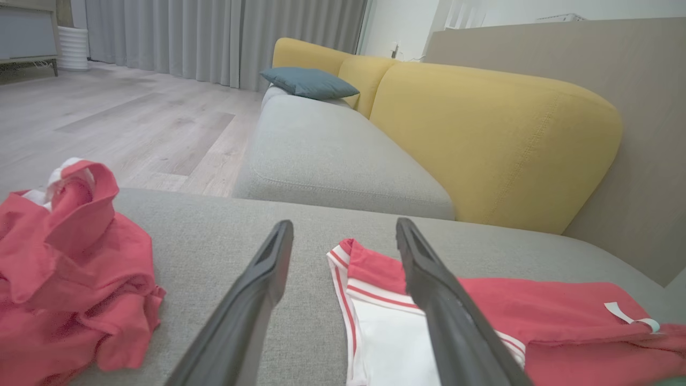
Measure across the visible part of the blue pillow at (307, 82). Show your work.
Physical size ≈ 65.1 cm
Opposite edges: (260, 72), (359, 93)
Size in the image = √((359 − 260)² + (93 − 72)²) = 101 px
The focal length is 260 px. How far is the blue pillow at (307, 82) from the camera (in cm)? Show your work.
Depth = focal length × physical size ÷ size in the image = 260 × 65.1 ÷ 101 = 167.6 cm
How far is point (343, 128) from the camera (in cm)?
97.4
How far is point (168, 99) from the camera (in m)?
2.095
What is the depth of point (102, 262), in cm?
16.7
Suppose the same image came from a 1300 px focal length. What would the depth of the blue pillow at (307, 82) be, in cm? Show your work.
Depth = focal length × physical size ÷ size in the image = 1300 × 65.1 ÷ 101 = 837.9 cm
